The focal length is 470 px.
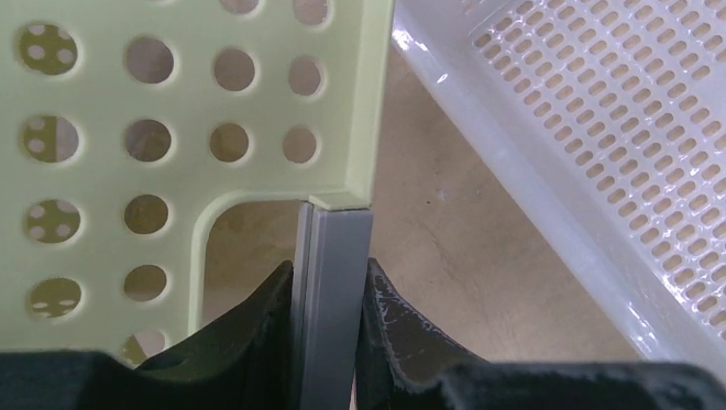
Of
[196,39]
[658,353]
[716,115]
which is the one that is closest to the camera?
[196,39]

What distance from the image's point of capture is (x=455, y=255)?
301mm

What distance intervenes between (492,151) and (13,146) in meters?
0.163

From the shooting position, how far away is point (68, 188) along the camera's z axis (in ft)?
0.338

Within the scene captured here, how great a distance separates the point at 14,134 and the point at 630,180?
295 millimetres

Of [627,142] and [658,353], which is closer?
[658,353]

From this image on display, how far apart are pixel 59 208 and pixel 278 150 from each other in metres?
0.052

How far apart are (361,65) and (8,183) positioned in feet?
0.277

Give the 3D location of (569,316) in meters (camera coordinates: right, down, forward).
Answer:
(0.124, 0.066, 0.287)

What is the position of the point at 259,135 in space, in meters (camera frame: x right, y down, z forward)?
(-0.026, -0.017, 0.116)

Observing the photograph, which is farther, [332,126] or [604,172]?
[604,172]

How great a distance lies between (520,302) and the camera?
0.959 feet

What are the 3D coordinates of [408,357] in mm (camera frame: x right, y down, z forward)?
(7, 24, 76)

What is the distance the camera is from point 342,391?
0.121m

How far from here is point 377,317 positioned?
9.8 centimetres

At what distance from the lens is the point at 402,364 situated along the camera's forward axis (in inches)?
2.88

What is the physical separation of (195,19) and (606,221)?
260mm

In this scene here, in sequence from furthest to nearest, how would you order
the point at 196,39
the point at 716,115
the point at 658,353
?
the point at 716,115 > the point at 658,353 > the point at 196,39

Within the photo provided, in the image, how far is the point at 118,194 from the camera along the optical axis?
107 millimetres

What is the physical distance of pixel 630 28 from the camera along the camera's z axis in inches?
11.01

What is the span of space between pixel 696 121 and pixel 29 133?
12.49 inches

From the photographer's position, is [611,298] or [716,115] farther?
[716,115]

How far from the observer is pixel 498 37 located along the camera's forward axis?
11.67 inches
